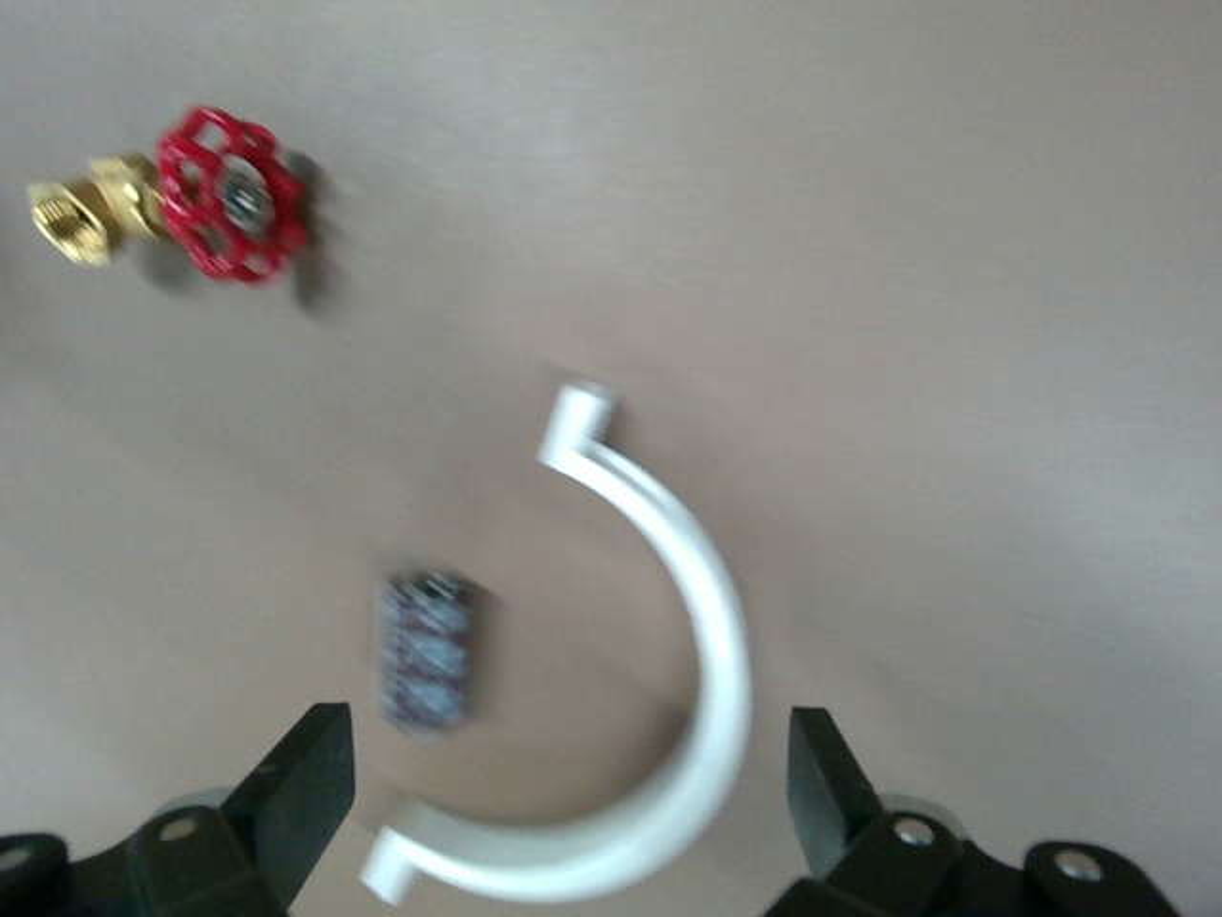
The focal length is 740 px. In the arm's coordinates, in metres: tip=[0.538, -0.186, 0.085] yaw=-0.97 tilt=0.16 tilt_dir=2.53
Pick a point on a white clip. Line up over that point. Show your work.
White clip: pixel (707, 633)
Going straight down, the gripper lands at: (629, 607)
Gap right in the picture ≈ 0.027 m
Gap up in the picture ≈ 0.001 m
Picture right, in the arm's axes = (cos(yaw), sin(yaw)) = (cos(-0.97), sin(-0.97)) = (0.565, -0.825)
Picture up, in the arm's axes = (-sin(yaw), cos(yaw)) = (0.825, 0.565)
Move = gap right · picture right + gap up · picture up = 0.027 · (0.565, -0.825) + 0.001 · (0.825, 0.565) = (0.016, -0.022) m
Target = tip + move = (0.538, -0.186) + (0.016, -0.022) = (0.554, -0.208) m
Length of the move = √(0.016² + (-0.022)²) = 0.027 m
Lined up already (within 0.02 m)? 0.027 ≥ 0.02, so no
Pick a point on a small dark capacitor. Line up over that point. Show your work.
Small dark capacitor: pixel (430, 652)
Going straight down, the gripper lands at: (629, 607)
Gap right in the picture ≈ -0.061 m
Gap up in the picture ≈ -0.008 m
Picture right, in the arm's axes = (cos(yaw), sin(yaw)) = (cos(-0.97), sin(-0.97)) = (0.565, -0.825)
Picture up, in the arm's axes = (-sin(yaw), cos(yaw)) = (0.825, 0.565)
Move = gap right · picture right + gap up · picture up = -0.061 · (0.565, -0.825) + (-0.008) · (0.825, 0.565) = (-0.041, 0.046) m
Target = tip + move = (0.538, -0.186) + (-0.041, 0.046) = (0.497, -0.140) m
Length of the move = √((-0.041)² + 0.046²) = 0.062 m
Lined up already (within 0.02 m)? 0.062 ≥ 0.02, so no
